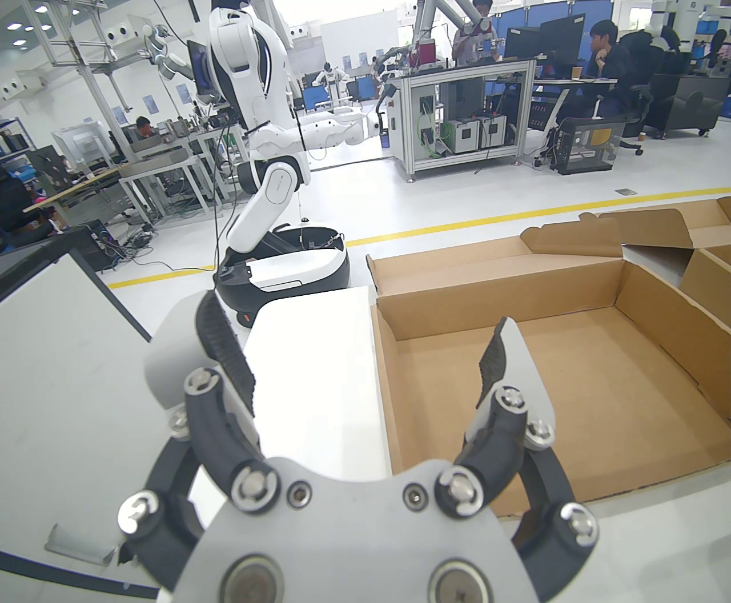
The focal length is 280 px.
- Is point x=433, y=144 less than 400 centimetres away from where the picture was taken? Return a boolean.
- true
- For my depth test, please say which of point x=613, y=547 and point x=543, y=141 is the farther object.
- point x=543, y=141
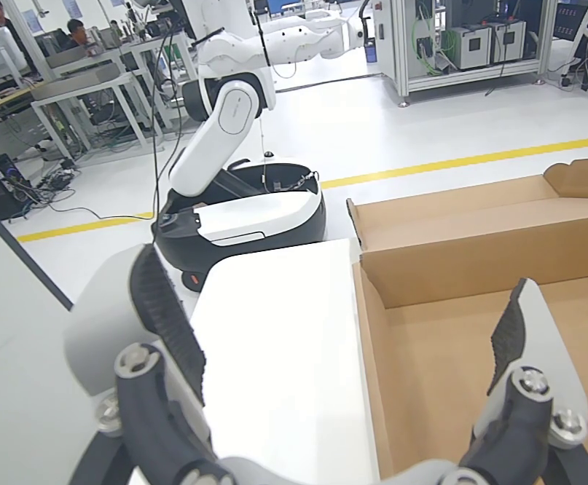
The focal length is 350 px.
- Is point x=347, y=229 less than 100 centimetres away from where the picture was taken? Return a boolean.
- false
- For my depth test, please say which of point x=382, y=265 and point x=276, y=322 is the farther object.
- point x=276, y=322
